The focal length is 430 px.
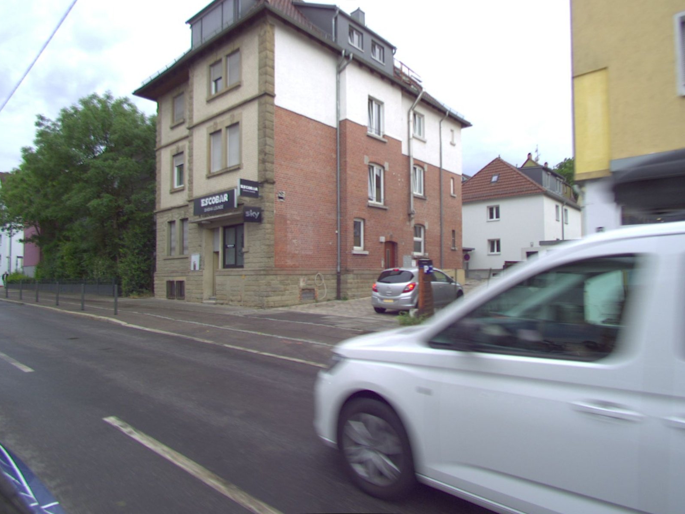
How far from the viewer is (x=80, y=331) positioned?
1088cm

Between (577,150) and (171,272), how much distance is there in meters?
18.8

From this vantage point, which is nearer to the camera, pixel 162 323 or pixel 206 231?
pixel 162 323

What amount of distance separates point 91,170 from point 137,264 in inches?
329

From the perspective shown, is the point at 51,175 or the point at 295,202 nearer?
the point at 295,202

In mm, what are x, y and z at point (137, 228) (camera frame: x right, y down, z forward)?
(-13533, -1865, 28549)

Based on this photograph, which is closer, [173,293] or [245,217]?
[245,217]

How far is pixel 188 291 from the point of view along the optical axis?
19251 mm

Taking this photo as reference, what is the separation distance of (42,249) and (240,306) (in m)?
33.1

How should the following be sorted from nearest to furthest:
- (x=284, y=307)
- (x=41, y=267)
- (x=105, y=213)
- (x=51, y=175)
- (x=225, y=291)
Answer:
1. (x=284, y=307)
2. (x=225, y=291)
3. (x=105, y=213)
4. (x=51, y=175)
5. (x=41, y=267)

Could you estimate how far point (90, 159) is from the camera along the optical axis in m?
27.4

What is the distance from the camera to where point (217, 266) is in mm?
19012

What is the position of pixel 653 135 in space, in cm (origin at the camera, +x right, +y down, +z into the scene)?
(578, -219, 778)

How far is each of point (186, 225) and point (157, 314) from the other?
749 centimetres

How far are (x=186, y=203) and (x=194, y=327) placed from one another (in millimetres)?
10947

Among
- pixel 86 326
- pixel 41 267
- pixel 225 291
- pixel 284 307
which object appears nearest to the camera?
pixel 86 326

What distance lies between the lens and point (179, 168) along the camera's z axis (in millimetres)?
22222

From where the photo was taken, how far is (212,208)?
1725 centimetres

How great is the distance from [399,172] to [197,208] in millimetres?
9714

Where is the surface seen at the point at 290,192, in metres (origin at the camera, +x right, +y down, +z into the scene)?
(-2.02, -2.41, 16.59)

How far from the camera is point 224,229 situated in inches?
706

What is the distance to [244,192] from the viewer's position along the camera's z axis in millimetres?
15203

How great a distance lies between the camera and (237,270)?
1671 cm
